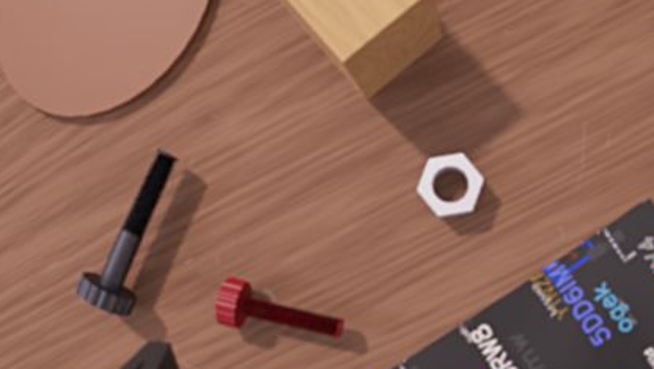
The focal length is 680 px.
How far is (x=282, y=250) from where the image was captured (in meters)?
0.204

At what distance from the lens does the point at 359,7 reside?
168 millimetres

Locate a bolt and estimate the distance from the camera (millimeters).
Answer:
(246, 306), 194 millimeters

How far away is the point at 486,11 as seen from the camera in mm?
199

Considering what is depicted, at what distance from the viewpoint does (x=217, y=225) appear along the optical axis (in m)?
0.209

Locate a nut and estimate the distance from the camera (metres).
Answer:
(442, 167), 0.188 metres

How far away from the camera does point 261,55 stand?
0.213m

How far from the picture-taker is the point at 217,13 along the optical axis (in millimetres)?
219

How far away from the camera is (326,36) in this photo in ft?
0.553
